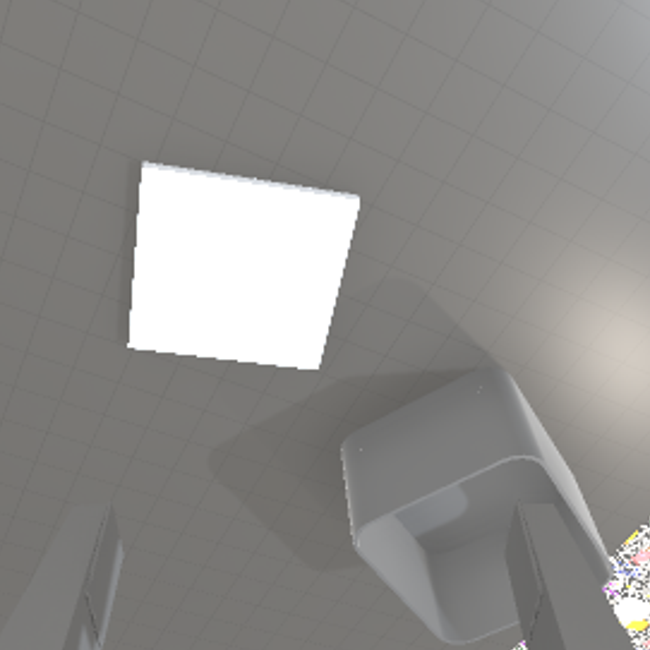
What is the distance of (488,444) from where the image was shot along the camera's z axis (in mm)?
459

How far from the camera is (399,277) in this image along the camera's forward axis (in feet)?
1.536

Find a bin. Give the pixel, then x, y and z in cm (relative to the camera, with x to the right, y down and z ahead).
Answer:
[466, 519], at (9.9, 13.7, 58.0)

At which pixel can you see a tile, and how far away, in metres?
(236, 267), 0.449 metres

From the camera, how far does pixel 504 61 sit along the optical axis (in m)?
0.406

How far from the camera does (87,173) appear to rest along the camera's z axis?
1.380 feet

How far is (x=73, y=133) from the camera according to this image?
40.9cm
